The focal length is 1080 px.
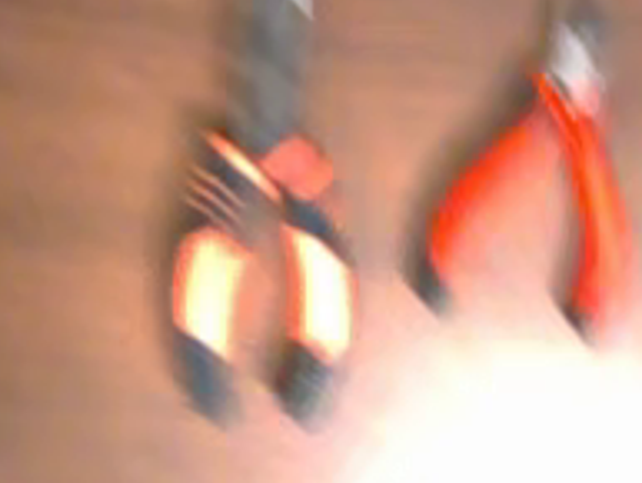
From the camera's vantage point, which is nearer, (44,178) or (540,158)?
(44,178)

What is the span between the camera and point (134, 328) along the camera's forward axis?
0.356 meters

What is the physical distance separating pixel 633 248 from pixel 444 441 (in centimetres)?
9.5

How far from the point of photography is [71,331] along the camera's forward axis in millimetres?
353

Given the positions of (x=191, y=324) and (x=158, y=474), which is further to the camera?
(x=158, y=474)

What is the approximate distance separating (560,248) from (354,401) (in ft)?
0.290

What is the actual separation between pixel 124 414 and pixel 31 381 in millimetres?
33

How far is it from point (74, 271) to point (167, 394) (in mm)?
52

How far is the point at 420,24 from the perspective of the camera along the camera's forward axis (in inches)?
13.76

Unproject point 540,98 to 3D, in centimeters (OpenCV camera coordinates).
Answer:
(7.2, -4.6, 35.7)

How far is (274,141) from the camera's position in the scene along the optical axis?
13.64 inches

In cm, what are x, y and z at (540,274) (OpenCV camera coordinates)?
(7.6, 1.2, 37.3)

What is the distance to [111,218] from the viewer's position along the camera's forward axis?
34.8 centimetres

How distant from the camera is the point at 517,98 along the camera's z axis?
359 millimetres

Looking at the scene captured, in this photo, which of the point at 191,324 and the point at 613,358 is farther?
the point at 613,358

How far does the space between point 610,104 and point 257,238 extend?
0.126 metres

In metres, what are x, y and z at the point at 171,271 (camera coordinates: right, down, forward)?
(-0.049, 0.010, 0.354)

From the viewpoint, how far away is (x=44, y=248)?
0.346 meters

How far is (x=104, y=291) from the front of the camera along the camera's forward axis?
352 mm

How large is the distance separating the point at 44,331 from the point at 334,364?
0.097 meters

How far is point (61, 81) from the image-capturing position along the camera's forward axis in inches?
13.24
